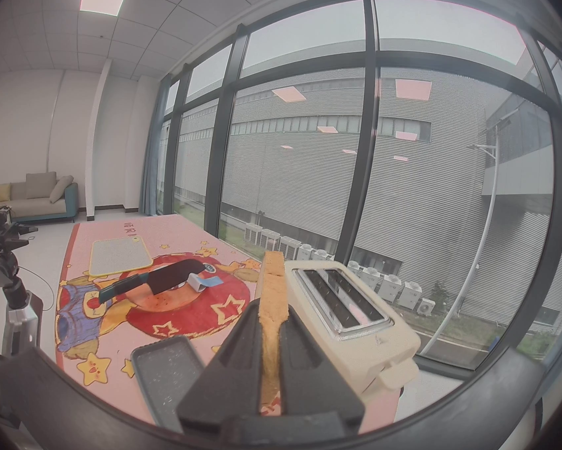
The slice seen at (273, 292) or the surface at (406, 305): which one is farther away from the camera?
The surface at (406, 305).
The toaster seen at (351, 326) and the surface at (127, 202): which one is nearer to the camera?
The toaster seen at (351, 326).
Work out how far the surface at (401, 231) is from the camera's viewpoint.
0.928 m.
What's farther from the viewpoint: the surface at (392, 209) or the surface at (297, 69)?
The surface at (297, 69).
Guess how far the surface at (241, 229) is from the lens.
1.776 m.
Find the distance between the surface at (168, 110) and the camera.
2.523 m.
